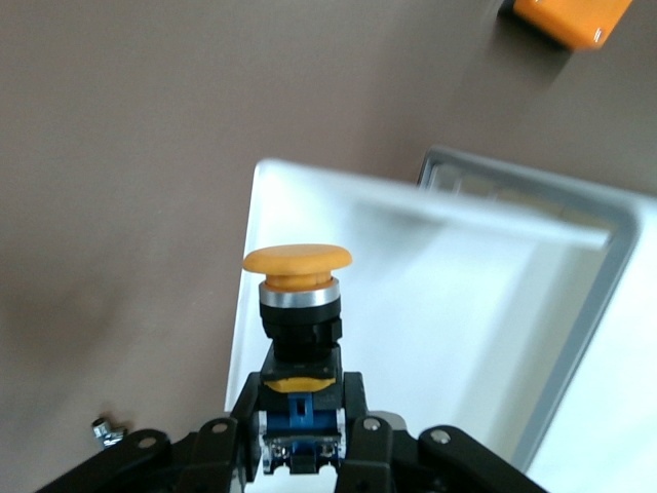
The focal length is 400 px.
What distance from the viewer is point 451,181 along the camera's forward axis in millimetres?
400

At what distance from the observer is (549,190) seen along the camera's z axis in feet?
0.80

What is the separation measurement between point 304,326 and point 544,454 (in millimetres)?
243

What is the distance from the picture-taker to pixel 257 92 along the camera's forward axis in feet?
1.30

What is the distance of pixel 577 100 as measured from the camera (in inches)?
16.45

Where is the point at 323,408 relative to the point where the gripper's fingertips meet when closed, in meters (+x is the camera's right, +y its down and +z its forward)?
(0.008, -0.005, -0.029)

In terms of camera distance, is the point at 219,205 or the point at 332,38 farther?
the point at 219,205

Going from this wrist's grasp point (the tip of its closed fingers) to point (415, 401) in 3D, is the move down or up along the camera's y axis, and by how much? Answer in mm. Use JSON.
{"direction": "down", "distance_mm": 47}

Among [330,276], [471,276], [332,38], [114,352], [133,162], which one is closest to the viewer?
[330,276]

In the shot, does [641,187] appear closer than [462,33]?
No

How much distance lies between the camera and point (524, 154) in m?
0.44

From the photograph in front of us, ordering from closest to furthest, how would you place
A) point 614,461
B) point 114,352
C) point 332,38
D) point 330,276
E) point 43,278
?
point 330,276 → point 614,461 → point 332,38 → point 43,278 → point 114,352

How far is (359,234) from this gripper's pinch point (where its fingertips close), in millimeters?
89

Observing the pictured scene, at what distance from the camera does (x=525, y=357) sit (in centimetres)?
25.5

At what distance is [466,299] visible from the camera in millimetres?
238

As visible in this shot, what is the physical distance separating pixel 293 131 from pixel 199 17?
134 millimetres

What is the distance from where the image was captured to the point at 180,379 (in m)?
0.52

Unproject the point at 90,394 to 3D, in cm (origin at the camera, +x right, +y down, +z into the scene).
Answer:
(-31.6, 19.3, 51.7)

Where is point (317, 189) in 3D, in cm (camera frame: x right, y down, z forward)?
(-0.7, -3.0, 20.4)

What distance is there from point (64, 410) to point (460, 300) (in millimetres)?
551

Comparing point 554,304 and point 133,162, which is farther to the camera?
point 133,162

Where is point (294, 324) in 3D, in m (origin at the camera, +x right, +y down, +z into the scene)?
(-0.013, 0.026, 0.136)

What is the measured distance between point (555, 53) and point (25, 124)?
537 millimetres

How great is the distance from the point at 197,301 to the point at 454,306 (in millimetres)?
334

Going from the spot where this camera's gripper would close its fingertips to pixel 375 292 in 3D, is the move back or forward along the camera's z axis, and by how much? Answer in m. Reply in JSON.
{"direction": "forward", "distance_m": 0.071}

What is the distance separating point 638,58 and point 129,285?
1.983 ft

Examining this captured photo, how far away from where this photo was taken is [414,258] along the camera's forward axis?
223mm
